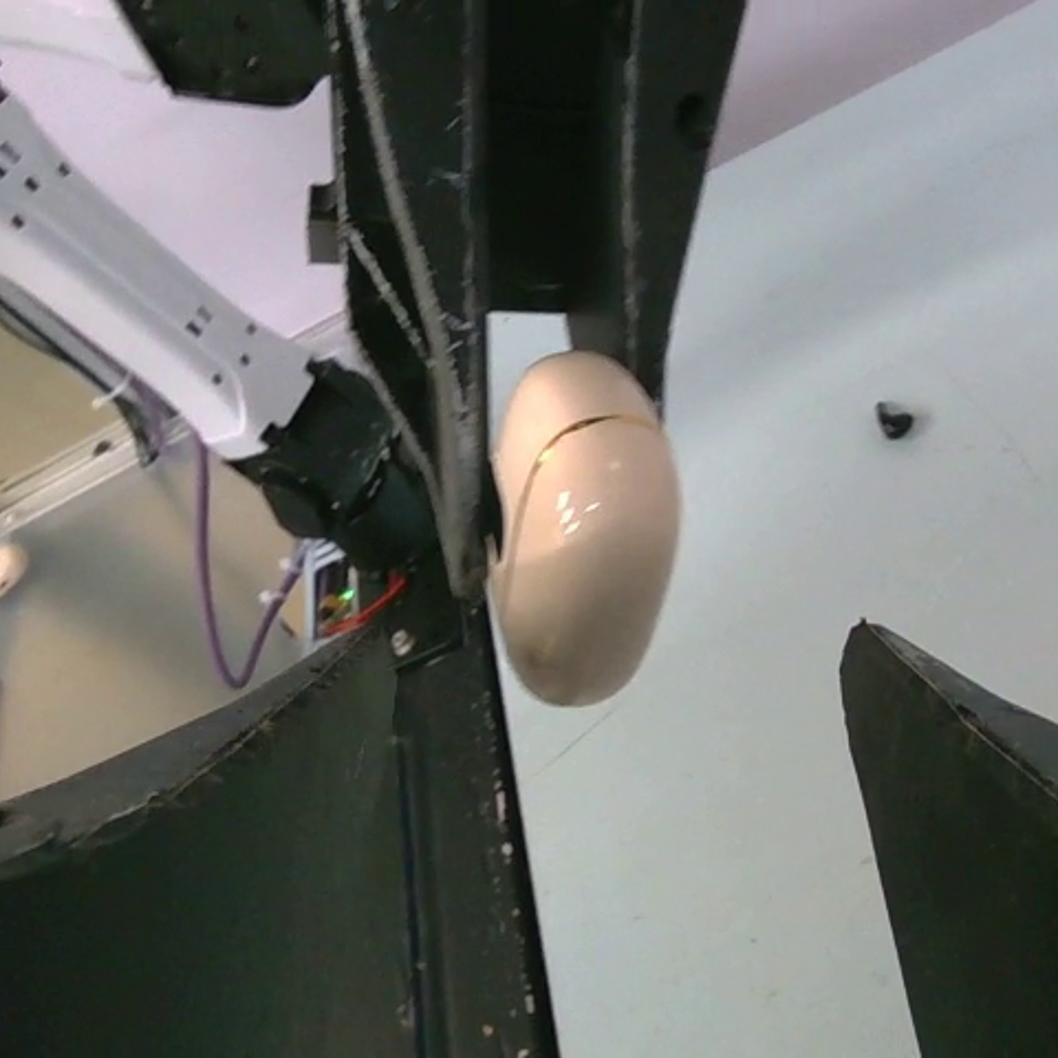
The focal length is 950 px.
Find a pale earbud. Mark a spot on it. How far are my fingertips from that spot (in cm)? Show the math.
Where the fingertips would meet: at (617, 642), depth ~ 14.9 cm
Pale earbud: at (583, 452), depth ~ 12.8 cm
Ahead = object depth - fingertip depth = 12.8 - 14.9 = -2.1 cm
Right of the fingertips ~ -0.5 cm
Down from the fingertips ~ -2.8 cm
Distance = sqrt(ahead**2 + right**2 + down**2) = sqrt((-2.1)**2 + (-0.5)**2 + (-2.8)**2) = 3.5 cm
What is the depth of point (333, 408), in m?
0.540
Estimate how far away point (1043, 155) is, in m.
0.606
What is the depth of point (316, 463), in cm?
53.0
